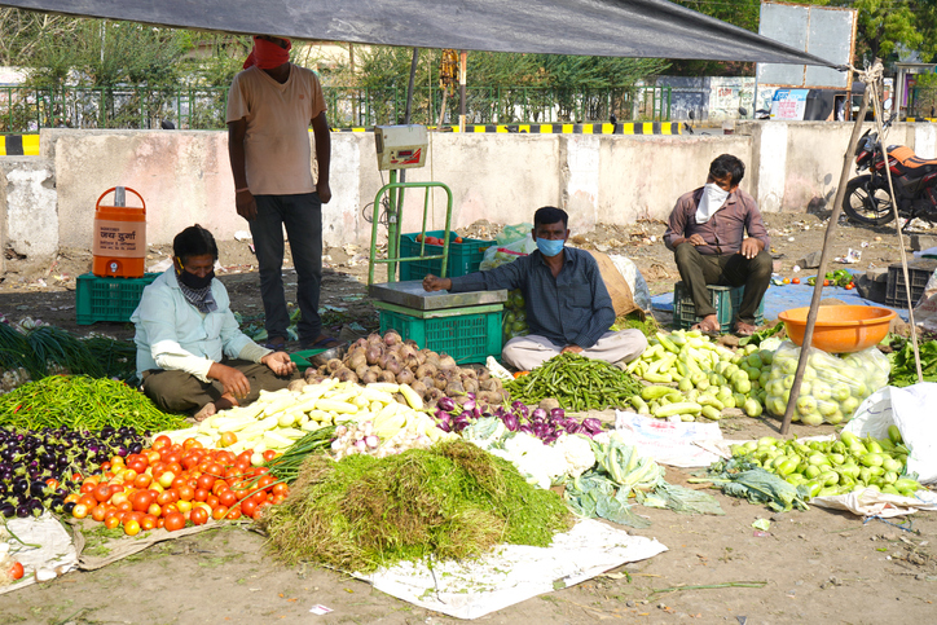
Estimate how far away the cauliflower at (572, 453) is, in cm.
392.4
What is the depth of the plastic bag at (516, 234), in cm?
683.6
